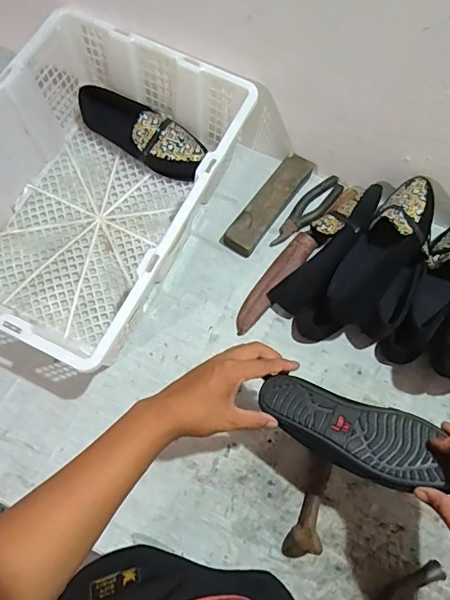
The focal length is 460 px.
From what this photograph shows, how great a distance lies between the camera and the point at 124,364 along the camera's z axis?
0.709m

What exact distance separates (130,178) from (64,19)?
249 millimetres

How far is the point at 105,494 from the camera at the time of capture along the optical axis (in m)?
0.436

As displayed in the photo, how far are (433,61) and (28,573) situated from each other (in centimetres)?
65.9

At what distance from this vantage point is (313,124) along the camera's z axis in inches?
28.21

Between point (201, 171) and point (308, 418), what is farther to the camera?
point (201, 171)

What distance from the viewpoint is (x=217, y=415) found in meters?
0.502

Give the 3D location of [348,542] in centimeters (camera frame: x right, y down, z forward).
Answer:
(17.1, 33.5, 64.0)

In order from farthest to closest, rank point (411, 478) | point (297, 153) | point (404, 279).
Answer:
point (297, 153), point (404, 279), point (411, 478)

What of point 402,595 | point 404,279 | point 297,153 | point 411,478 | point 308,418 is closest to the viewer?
point 411,478

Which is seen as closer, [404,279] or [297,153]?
[404,279]

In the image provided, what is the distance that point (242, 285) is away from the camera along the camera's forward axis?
0.752 meters

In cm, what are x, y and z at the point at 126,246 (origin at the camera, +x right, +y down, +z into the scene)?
(-16.2, -8.7, 76.0)

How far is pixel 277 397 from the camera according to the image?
1.798 ft

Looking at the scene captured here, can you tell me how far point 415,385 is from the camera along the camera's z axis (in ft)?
2.344

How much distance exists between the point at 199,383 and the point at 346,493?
31.7 cm

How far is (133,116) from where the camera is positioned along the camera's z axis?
2.402 feet

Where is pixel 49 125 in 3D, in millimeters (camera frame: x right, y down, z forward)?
(-293, -292, 774)

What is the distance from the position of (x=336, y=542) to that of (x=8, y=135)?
0.761 m

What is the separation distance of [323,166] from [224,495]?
0.553 metres

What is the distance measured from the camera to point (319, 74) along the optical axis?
0.634 m

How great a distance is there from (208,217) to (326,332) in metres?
0.279
